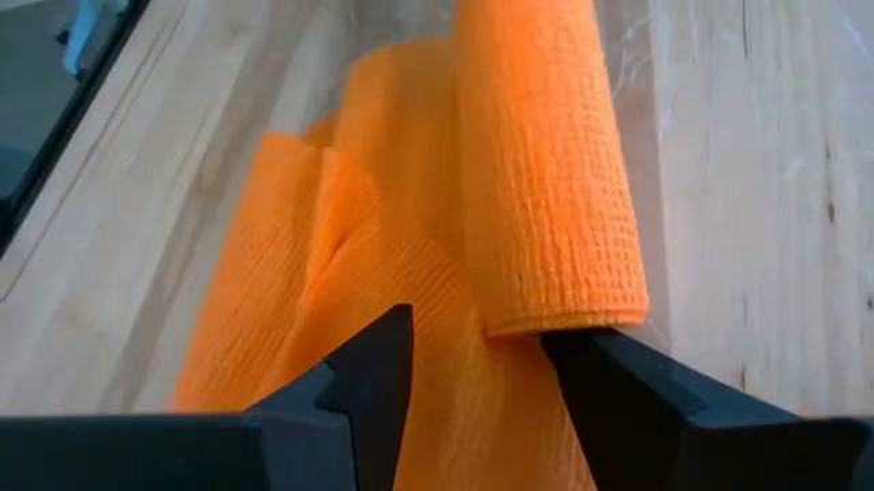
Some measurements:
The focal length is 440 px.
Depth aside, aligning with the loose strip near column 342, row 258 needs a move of 42 mm left and 5 mm up.
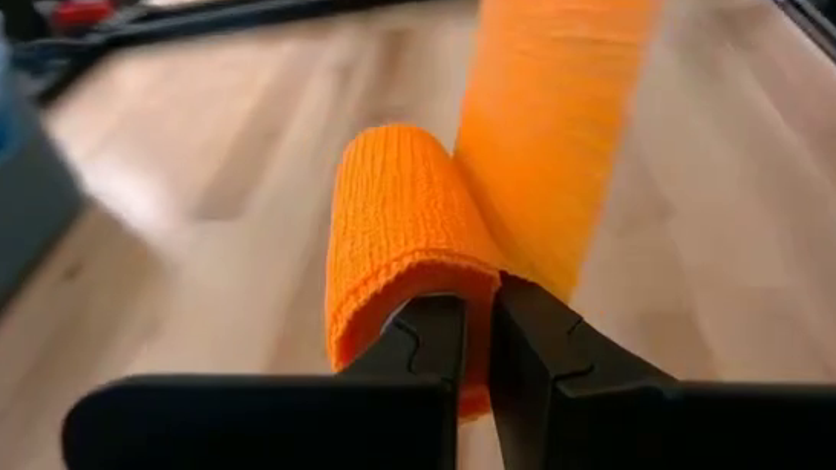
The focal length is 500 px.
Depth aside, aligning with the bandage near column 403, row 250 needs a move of 13 mm left and 16 mm up.
